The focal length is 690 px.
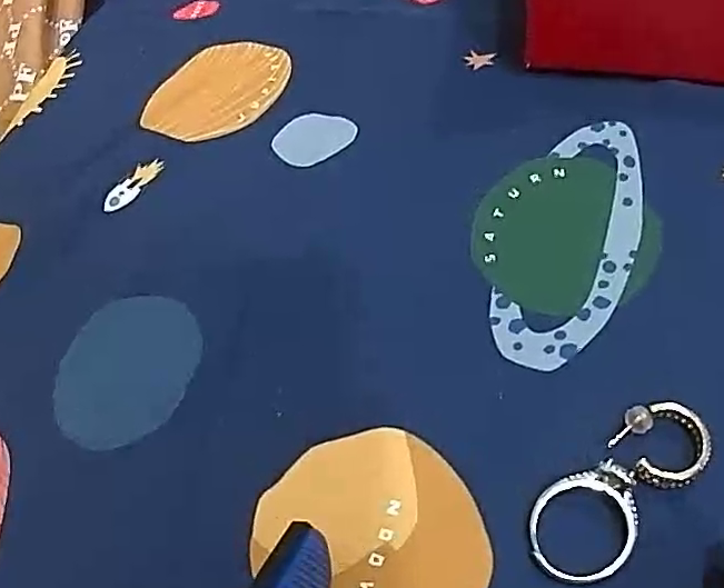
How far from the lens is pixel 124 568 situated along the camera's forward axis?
0.126 metres

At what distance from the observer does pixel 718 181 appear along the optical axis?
0.163m

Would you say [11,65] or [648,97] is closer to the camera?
[648,97]

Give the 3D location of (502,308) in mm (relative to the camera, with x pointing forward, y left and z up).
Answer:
(150, -31, -3)

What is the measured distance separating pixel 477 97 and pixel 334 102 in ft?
0.143

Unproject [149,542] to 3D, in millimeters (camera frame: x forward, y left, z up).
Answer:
(128, 45, -49)

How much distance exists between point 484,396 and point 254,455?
4.9 centimetres

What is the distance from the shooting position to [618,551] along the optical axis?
0.112m

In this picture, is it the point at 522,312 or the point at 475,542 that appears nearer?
the point at 475,542

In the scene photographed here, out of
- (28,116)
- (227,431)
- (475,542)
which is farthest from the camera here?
(28,116)

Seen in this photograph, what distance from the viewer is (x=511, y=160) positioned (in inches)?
7.01

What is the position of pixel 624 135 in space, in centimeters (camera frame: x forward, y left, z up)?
(17.8, -7.2, 4.6)

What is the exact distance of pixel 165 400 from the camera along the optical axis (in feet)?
0.486

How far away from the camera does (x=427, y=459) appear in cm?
13.0

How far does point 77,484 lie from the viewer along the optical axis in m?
0.139

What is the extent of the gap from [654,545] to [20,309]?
167 mm

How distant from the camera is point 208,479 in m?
0.135

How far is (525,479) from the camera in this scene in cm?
12.5

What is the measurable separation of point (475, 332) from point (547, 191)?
0.155 ft

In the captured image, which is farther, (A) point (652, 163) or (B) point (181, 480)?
(A) point (652, 163)

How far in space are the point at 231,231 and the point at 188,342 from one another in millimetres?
34

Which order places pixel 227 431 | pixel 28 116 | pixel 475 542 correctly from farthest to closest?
pixel 28 116 → pixel 227 431 → pixel 475 542

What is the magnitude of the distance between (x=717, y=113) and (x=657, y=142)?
0.083 ft
